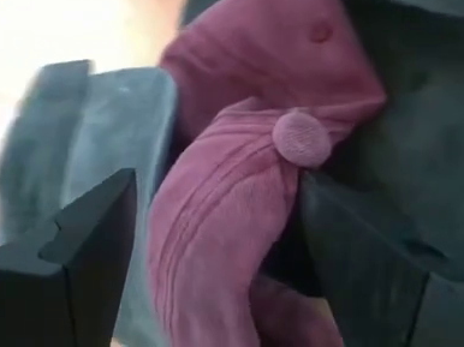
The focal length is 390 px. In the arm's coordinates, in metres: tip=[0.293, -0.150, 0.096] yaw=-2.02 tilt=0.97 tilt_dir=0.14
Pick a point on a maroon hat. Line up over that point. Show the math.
Maroon hat: at (239, 155)
Spot straight below the gripper: (216, 196)
Gap right in the image ≈ 0.005 m
Gap up in the image ≈ 0.012 m
Image right, in the arm's axes = (cos(yaw), sin(yaw)) = (cos(-2.02), sin(-2.02)) = (-0.434, -0.901)
Image up, in the arm's axes = (-sin(yaw), cos(yaw)) = (0.901, -0.434)
Move = gap right × image right + gap up × image up = 0.005 × (-0.434, -0.901) + 0.012 × (0.901, -0.434) = (0.009, -0.010) m
New position = tip + move = (0.293, -0.150) + (0.009, -0.010) = (0.302, -0.160) m
Distance to move = √(0.009² + (-0.010)²) = 0.013 m
Lined up already (within 0.02 m)? 0.013 < 0.02, so yes
